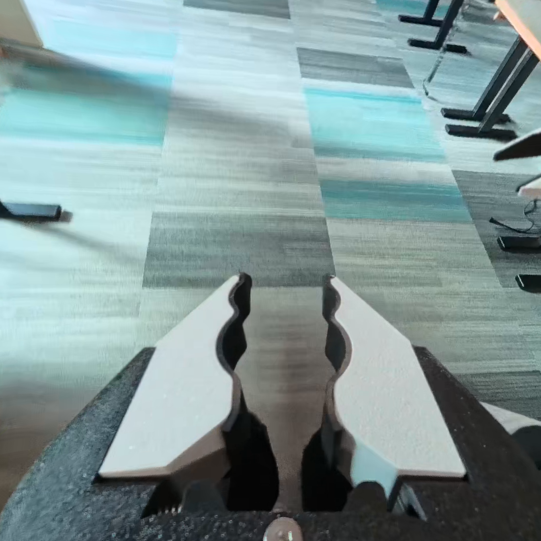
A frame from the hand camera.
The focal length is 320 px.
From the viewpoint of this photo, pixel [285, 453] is 114.0 cm away.
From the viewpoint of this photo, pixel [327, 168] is 211.1 cm away.
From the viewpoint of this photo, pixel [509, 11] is 182.1 cm away.
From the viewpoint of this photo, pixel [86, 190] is 182.5 cm away.
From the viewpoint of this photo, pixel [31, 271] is 152.1 cm away.
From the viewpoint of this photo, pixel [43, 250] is 159.0 cm away.
